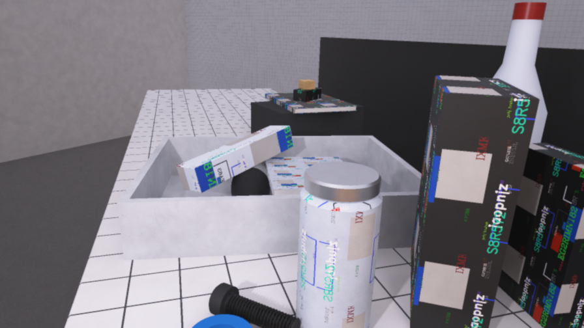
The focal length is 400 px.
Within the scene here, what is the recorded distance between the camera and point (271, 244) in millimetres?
493

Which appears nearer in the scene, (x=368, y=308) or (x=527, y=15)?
(x=368, y=308)

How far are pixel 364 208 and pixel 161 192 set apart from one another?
43.3 centimetres

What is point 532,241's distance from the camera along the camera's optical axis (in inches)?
15.41

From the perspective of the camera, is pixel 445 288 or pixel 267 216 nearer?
pixel 445 288

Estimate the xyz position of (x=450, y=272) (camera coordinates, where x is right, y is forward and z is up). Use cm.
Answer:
(13.9, 34.7, -9.5)

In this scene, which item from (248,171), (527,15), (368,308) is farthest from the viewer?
(248,171)

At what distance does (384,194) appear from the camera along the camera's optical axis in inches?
19.52

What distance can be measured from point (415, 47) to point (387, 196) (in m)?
0.860

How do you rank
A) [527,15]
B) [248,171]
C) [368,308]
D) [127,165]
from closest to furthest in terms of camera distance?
1. [368,308]
2. [527,15]
3. [248,171]
4. [127,165]

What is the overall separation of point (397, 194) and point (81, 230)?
6.428 ft

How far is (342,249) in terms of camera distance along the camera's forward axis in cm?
31.6

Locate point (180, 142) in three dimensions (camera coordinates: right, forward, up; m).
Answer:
(-0.206, 0.729, 0.040)

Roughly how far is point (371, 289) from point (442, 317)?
0.075 m

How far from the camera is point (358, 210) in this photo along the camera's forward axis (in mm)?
307

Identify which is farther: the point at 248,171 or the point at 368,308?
the point at 248,171

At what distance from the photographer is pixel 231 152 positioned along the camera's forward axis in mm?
581

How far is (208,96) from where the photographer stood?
1.668m

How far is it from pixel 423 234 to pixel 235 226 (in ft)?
0.741

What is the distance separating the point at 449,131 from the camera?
31.3cm

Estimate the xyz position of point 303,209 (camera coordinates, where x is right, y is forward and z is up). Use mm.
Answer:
(9, 328, -38)

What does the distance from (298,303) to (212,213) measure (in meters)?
0.163

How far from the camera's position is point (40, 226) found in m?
2.046
